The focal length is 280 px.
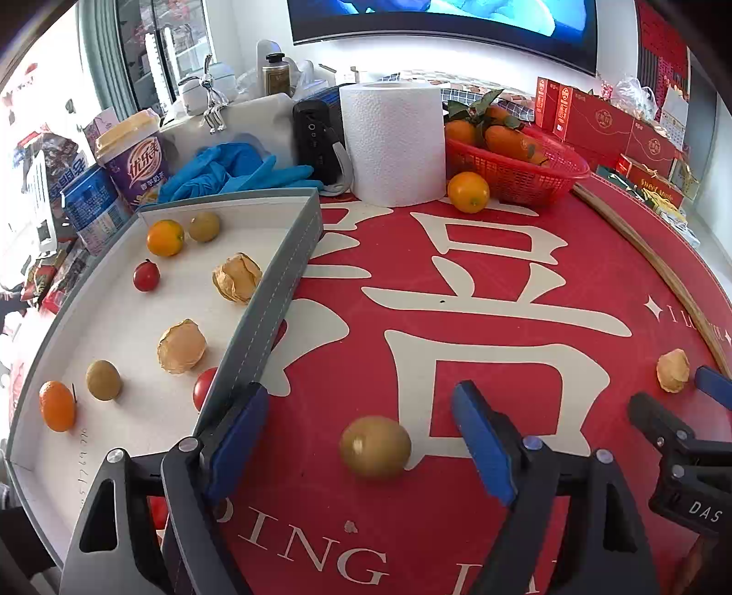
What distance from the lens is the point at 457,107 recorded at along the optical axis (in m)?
0.211

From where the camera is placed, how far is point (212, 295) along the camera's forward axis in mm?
167

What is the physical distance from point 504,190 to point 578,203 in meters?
0.119

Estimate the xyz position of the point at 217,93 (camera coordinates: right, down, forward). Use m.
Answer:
(-0.136, -0.193, 0.185)

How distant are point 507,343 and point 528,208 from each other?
0.517 feet

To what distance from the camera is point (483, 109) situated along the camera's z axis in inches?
8.03

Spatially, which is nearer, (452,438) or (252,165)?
(452,438)

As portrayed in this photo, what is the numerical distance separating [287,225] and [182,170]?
14.8 centimetres

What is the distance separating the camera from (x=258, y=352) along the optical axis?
126mm

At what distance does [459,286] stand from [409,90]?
138 mm

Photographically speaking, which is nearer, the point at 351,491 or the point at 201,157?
the point at 351,491

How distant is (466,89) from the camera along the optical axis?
3.546 ft

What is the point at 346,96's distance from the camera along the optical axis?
6.61 inches

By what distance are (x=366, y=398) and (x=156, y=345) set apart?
136 millimetres

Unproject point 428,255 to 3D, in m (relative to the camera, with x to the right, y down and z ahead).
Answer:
(0.041, -0.028, 0.182)

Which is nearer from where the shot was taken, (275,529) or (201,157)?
(275,529)

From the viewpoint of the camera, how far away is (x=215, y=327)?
15.0cm

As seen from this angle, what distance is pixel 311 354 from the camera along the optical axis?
138 mm

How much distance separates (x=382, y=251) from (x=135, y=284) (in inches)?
7.47

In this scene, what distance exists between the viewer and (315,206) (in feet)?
0.588

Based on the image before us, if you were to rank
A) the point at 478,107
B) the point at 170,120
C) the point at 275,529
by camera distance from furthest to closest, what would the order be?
the point at 170,120 → the point at 478,107 → the point at 275,529

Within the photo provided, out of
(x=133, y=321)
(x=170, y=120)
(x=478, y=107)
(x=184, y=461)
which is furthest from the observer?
(x=170, y=120)

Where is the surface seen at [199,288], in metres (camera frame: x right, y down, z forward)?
(-0.116, -0.008, 0.172)
